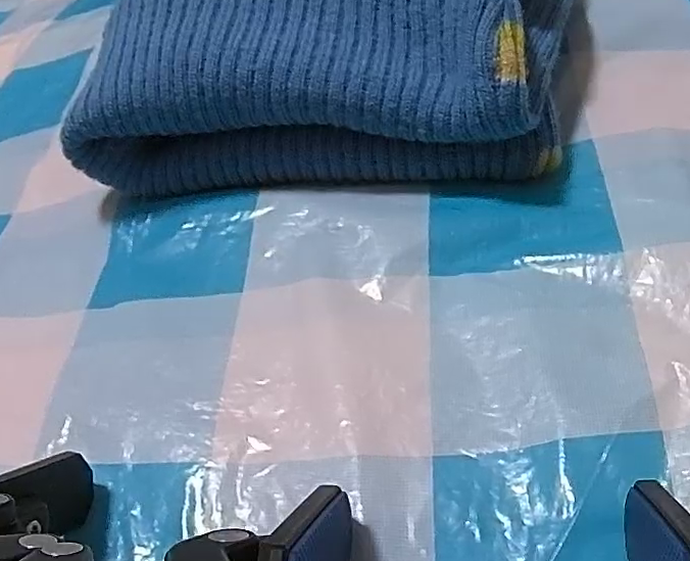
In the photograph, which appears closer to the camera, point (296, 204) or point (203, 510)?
point (203, 510)

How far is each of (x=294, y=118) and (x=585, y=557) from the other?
15.4cm

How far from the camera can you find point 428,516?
167 millimetres

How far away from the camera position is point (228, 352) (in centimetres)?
21.2

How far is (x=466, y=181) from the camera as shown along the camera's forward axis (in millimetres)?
238

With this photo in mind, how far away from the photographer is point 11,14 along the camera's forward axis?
1.468 ft

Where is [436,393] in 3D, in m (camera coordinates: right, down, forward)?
(0.023, 0.028, 0.189)

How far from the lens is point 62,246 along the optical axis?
0.865 feet

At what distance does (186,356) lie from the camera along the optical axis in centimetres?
21.5

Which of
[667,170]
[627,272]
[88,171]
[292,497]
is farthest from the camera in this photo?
[88,171]

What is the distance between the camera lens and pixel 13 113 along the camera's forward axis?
1.127ft

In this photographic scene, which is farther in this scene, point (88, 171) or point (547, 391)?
point (88, 171)

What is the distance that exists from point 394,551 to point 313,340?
6.5 centimetres

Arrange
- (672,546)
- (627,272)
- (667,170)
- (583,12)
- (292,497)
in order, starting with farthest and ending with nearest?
1. (583,12)
2. (667,170)
3. (627,272)
4. (292,497)
5. (672,546)

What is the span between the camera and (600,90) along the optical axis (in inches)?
10.22

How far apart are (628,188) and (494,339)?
7.1cm

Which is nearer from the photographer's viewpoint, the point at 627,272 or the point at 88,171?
the point at 627,272

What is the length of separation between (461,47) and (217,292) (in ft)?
0.34

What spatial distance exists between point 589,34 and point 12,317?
240 millimetres

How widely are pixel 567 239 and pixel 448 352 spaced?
5.1 cm

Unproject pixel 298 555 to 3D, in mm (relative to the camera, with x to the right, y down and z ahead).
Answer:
(-8, 39, 103)

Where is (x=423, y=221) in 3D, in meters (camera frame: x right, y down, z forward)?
(0.023, -0.018, 0.230)

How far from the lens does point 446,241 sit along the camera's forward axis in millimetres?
223
